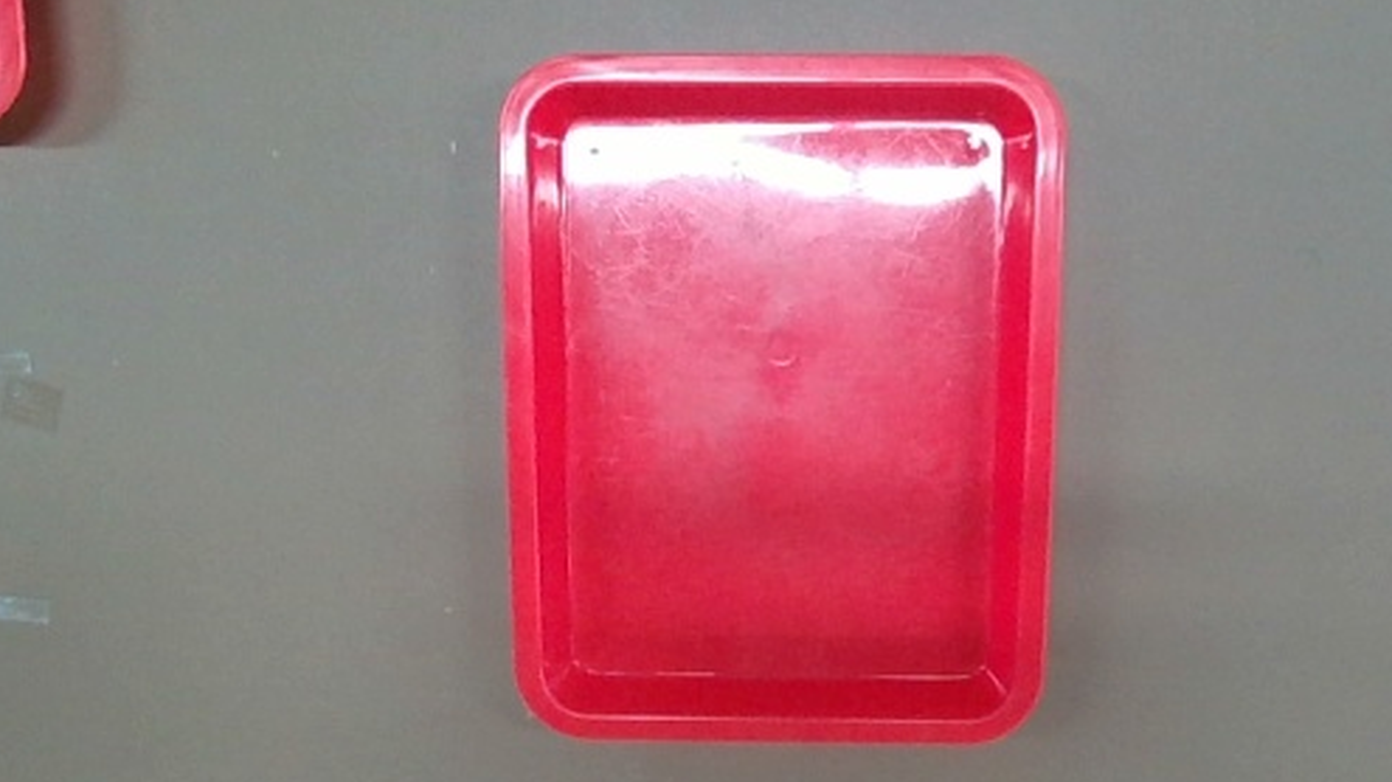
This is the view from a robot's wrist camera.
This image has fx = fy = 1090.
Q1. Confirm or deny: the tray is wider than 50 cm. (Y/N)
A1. N

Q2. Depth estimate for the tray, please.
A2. 52.5 cm

